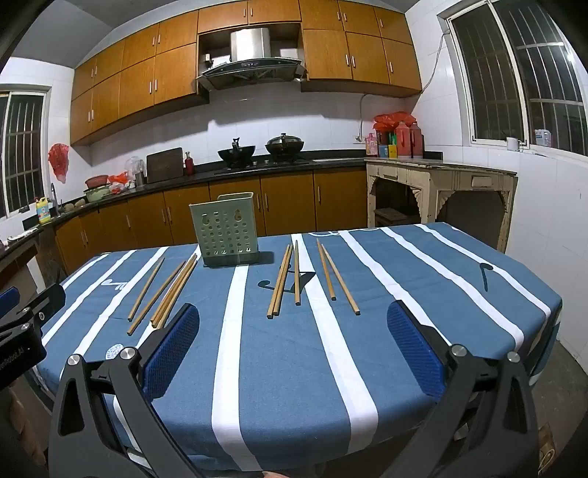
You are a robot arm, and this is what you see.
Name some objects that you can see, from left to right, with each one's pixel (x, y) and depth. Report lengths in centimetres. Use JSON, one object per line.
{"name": "red plastic bag", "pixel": [122, 178], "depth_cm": 180.7}
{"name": "wooden chopstick", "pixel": [156, 317], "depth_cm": 30.2}
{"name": "stainless steel range hood", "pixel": [251, 62], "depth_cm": 132.5}
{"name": "blue striped tablecloth", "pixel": [325, 378], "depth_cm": 20.7}
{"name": "red plastic bag", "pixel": [393, 120], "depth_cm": 178.3}
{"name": "red bottle", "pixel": [402, 131], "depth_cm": 166.1}
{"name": "red bottle", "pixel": [416, 135], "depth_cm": 170.1}

